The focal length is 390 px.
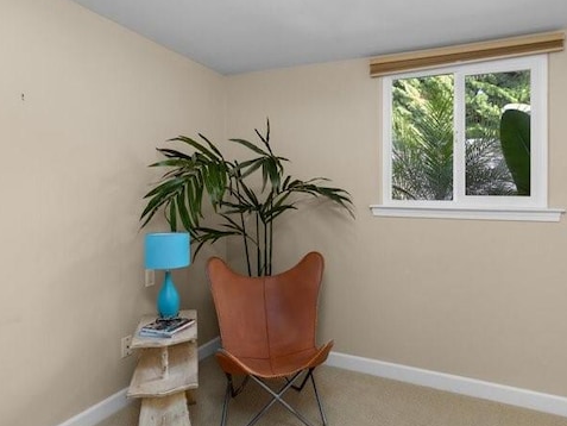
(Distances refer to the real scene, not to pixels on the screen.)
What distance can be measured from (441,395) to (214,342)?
173cm

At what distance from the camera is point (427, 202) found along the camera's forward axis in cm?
267

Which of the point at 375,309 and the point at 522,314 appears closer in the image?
the point at 522,314

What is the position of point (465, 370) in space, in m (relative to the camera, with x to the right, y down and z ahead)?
(1.19, 1.02, 2.59)

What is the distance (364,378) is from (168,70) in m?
2.56

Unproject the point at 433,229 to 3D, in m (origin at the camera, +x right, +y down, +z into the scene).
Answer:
(1.02, 0.11, 2.63)

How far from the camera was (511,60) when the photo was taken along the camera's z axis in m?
2.31

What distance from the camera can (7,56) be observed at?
1864mm

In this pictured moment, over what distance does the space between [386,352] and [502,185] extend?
140 centimetres

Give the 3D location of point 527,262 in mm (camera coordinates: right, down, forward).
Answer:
(1496, 301, 2357)

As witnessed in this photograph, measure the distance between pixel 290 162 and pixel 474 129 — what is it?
136 cm

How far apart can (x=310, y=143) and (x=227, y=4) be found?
1.25 meters

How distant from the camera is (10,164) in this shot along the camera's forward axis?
1906 mm

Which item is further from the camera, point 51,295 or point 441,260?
point 441,260

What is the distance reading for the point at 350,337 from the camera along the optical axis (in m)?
2.97

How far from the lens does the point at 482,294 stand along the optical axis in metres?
2.50

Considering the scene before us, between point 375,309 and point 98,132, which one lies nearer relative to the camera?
point 98,132

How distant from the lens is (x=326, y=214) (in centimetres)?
300

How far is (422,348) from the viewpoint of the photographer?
2716 mm

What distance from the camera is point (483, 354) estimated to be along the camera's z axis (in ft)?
8.28

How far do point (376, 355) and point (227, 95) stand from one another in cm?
238
